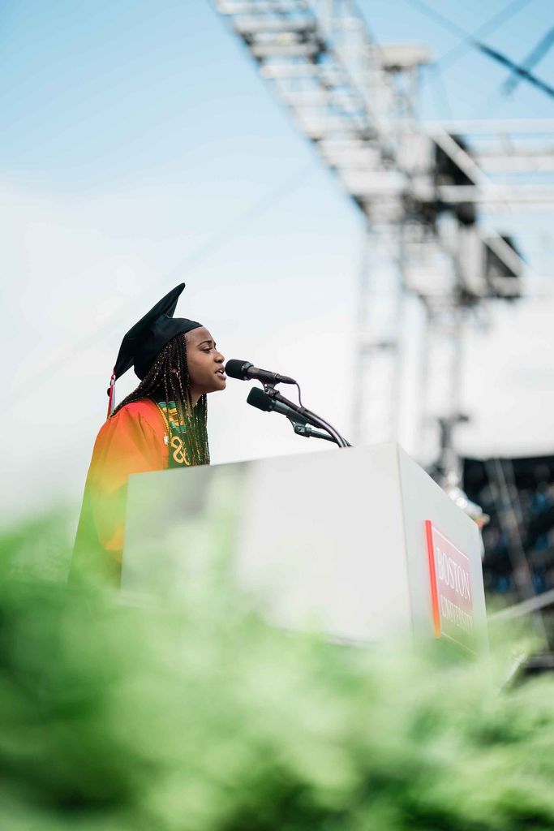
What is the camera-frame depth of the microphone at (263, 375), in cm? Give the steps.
Edge pixels: (225, 367), (296, 381)
Actual size across the line of sight ≈ 18.9 cm
Size in pixels = √((296 - 225)² + (381 - 367)²) = 72 px
Focal length ≈ 3150 px
Distance = focal length × actual size / size in pixels = 3150 × 18.9 / 72 = 826.9 cm
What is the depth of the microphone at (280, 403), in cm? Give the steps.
Edge pixels: (248, 395), (307, 417)
Actual size across the line of sight ≈ 16.3 cm
Size in pixels = √((307 - 248)² + (417 - 395)²) = 63 px
Distance = focal length × actual size / size in pixels = 3150 × 16.3 / 63 = 815.0 cm
